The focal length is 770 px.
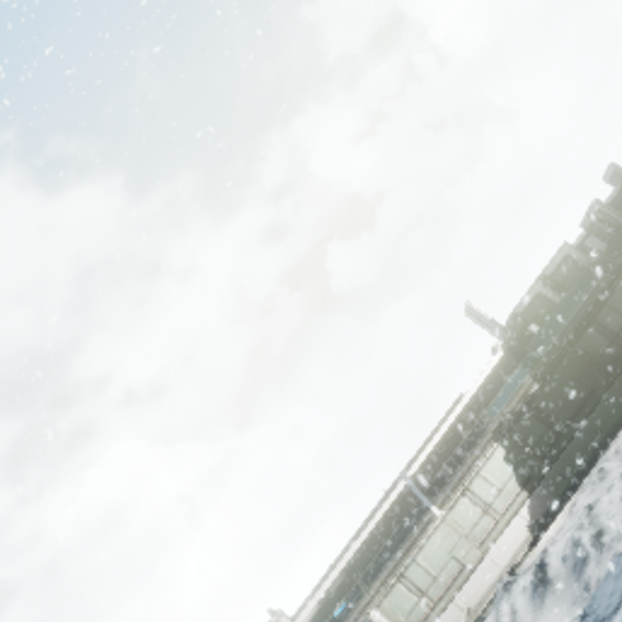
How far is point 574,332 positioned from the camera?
88.7ft

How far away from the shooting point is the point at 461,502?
26619mm

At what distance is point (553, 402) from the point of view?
26.5 meters

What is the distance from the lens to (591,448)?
26073 millimetres

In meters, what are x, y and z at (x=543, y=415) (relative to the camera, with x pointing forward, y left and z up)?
(26.52, -7.84, -3.37)

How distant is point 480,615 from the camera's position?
26.0 meters

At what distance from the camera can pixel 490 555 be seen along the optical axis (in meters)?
26.2

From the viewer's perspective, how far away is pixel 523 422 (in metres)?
26.6

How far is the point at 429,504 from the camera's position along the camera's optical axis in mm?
27159

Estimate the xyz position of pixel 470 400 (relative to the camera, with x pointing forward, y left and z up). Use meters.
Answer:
(29.81, -6.09, -3.25)

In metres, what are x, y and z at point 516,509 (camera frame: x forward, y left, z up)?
(26.24, -6.82, -6.43)

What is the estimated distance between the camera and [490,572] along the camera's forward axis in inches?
1028
